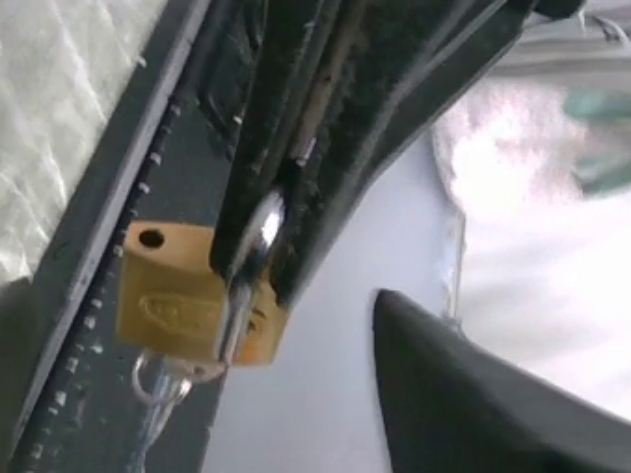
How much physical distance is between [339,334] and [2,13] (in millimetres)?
377

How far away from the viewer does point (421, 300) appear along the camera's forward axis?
81.5cm

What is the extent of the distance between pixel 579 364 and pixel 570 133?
2.937ft

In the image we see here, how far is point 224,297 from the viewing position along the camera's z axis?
13.8 cm

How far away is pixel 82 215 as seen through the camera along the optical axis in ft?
1.141

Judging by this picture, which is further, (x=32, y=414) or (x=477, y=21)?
(x=32, y=414)

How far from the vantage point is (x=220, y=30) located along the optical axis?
1.521ft

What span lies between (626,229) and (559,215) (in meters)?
0.304

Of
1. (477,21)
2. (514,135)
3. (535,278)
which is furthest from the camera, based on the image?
(535,278)

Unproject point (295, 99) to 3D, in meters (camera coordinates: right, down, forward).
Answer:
(-0.003, -0.020, 0.109)

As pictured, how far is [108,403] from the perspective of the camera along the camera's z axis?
0.345m

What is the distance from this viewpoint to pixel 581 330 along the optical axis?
151.8 cm

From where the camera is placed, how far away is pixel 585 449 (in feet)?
0.247

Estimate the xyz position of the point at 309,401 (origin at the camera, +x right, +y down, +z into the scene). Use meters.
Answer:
(-0.005, 0.121, 0.541)

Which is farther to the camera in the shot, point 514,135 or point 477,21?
point 514,135

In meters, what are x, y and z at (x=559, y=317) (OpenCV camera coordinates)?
(0.474, 0.158, 1.494)

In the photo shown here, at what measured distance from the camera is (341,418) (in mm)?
589

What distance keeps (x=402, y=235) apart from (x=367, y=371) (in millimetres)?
181

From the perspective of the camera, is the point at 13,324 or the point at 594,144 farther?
the point at 594,144

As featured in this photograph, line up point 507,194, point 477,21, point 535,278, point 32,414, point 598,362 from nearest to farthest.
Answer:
1. point 477,21
2. point 32,414
3. point 507,194
4. point 535,278
5. point 598,362

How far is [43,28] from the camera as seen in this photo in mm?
327

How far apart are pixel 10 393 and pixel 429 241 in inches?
29.77

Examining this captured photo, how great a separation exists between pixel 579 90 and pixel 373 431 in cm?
44.0
